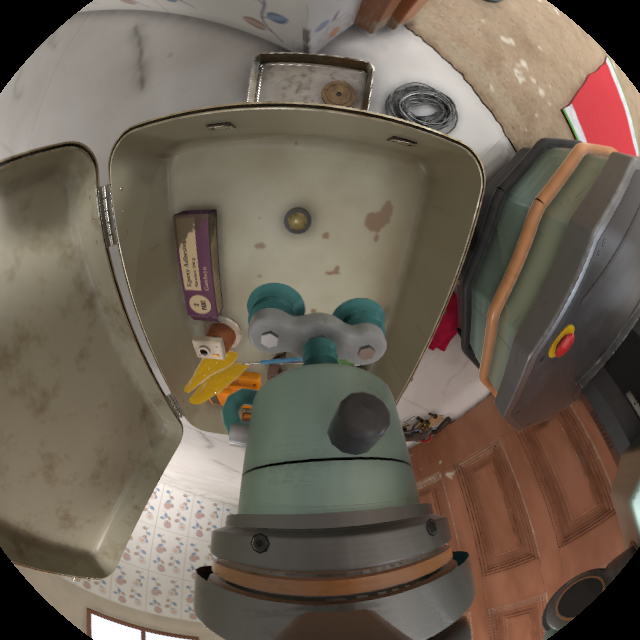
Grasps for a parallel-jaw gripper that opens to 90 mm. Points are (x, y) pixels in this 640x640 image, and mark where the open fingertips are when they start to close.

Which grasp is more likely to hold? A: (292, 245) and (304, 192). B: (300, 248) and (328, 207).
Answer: A

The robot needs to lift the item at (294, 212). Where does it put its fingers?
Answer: [[278, 214], [317, 224]]

